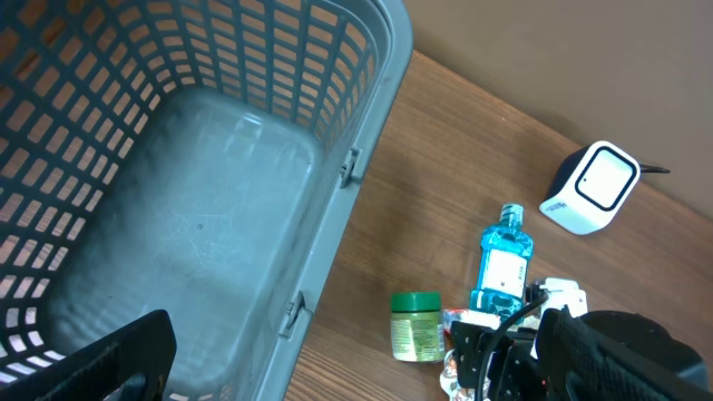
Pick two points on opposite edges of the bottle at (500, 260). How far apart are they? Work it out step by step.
Physical size ~ 6.7 cm
Edges: (481, 257), (527, 265)
Size in pixels = sqrt((527 - 481)**2 + (265 - 257)**2) = 47 px
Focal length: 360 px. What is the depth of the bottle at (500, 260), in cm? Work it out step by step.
Distance from the camera = focal length * physical size / size in pixels = 360 * 6.7 / 47 = 51.3 cm
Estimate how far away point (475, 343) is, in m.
0.354
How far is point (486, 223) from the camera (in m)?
0.564
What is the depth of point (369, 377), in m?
0.476
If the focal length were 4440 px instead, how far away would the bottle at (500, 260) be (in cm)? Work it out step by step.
Distance from the camera = focal length * physical size / size in pixels = 4440 * 6.7 / 47 = 632.9 cm
